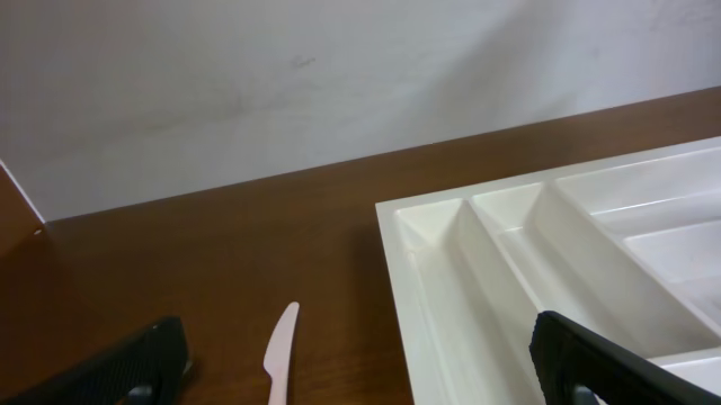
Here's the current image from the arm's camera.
Does the tray at pixel (x=584, y=240) appear somewhere other than right of the photo's centre?
=> No.
After spinning the image a full circle, would the tray at pixel (x=584, y=240) lie left or right of centre?
=> Right.
